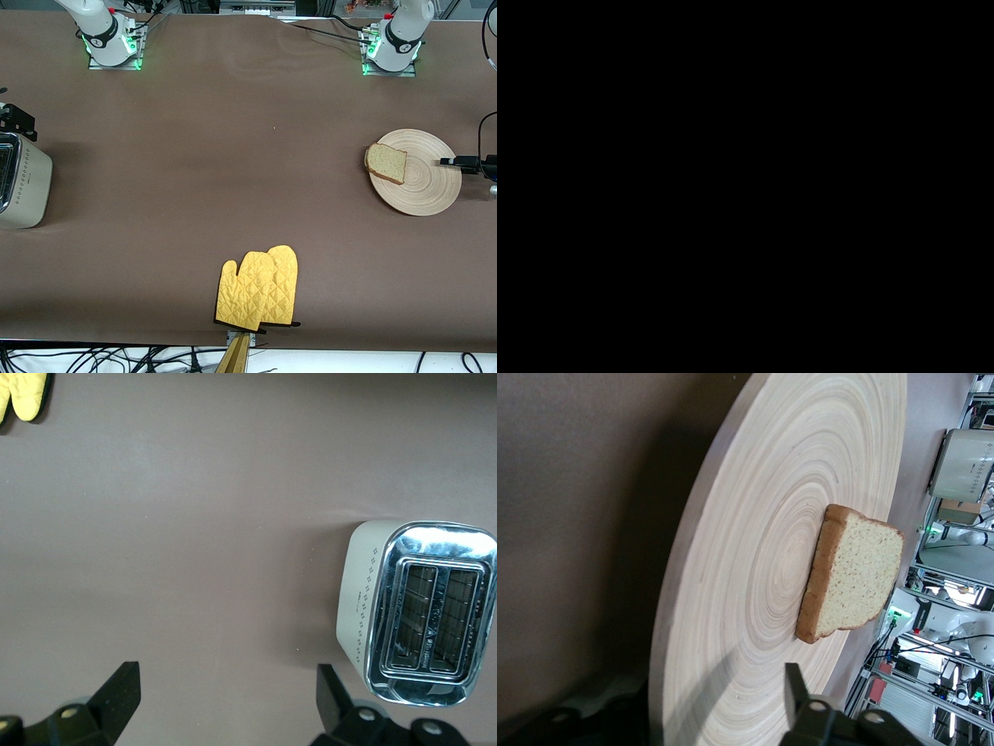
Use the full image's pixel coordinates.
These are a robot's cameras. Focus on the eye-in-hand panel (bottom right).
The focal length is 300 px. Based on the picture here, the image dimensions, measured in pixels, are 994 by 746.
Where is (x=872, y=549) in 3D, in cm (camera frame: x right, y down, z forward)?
(11.6, -1.2, 27.8)

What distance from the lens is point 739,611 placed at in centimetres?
16.7

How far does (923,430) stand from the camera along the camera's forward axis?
2.146ft

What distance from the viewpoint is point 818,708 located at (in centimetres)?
11.1

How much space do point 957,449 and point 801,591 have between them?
1.170 m

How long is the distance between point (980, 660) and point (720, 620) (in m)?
1.217

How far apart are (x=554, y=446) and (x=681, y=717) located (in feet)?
0.325

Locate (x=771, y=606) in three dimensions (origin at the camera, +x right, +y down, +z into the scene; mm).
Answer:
(17, 31, 211)

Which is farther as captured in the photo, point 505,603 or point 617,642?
point 617,642

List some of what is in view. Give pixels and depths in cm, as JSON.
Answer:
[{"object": "plate", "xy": [753, 527], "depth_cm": 14.9}, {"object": "bread", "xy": [853, 576], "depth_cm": 26.8}]

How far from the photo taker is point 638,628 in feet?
0.421

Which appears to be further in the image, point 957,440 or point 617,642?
point 957,440

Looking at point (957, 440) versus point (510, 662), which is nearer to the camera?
point (510, 662)

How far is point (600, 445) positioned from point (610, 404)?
0.042 ft

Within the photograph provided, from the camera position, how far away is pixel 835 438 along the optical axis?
0.196 meters

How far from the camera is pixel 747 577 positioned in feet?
0.540

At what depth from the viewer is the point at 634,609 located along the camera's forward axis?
12.4cm

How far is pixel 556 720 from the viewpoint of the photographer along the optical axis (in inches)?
4.01
